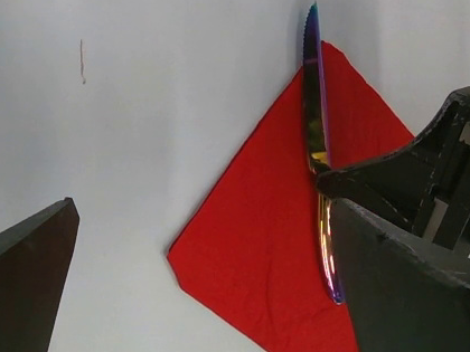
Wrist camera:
To retreat from the knife near [312, 70], should a gripper at the image's centre head right or left in the picture?
Answer:
Left
From the camera's view, which way should the gripper move to get away from the knife near [312, 70]: left or right?
Answer:
Left
